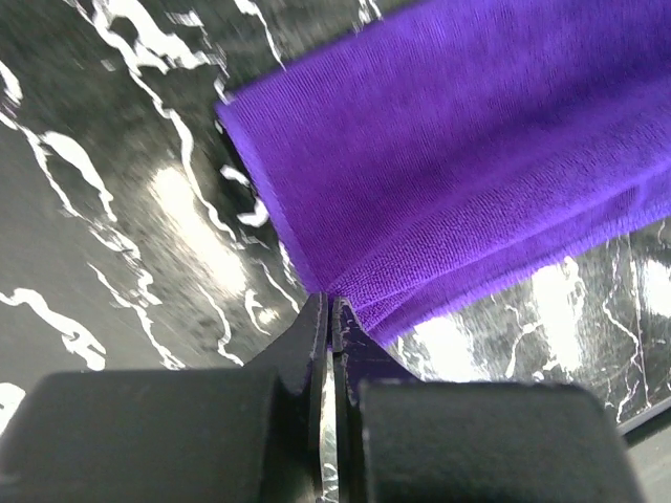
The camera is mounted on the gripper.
point (440, 334) depth (from camera) = 251 millimetres
depth order point (572, 280) vs the purple cloth seen at (451, 157) - farther = Point (572, 280)
real distance point (413, 266) to point (290, 205) = 64 millimetres
lens-to-point (413, 266) distance = 164 millimetres
direct distance point (440, 334)–the purple cloth seen at (451, 157) = 109 millimetres
distance from camera to point (271, 170) = 183 millimetres
